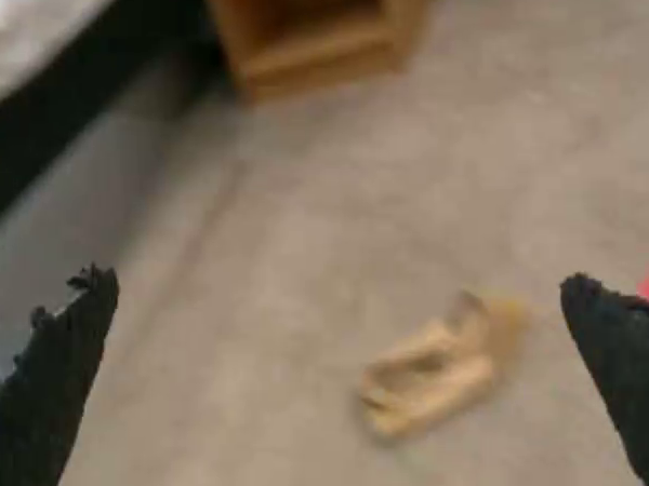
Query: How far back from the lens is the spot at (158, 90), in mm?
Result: About 1247 mm.
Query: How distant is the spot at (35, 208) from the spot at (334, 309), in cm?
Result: 50.1 cm
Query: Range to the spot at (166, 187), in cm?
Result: About 116.6 cm.
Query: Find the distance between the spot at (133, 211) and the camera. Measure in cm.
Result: It's roughly 105.2 cm from the lens.
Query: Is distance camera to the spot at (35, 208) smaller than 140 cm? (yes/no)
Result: Yes.
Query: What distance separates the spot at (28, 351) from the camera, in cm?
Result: 8.4 cm or so.
